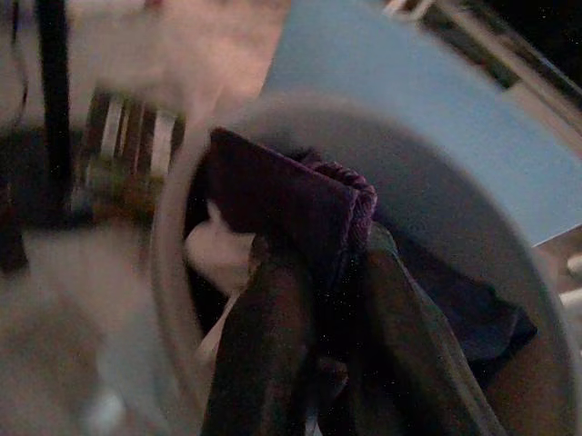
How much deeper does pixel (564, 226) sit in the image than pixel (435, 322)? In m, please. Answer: approximately 0.333 m
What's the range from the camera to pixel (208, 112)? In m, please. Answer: approximately 0.997 m
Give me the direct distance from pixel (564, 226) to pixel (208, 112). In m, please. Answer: approximately 0.853 m
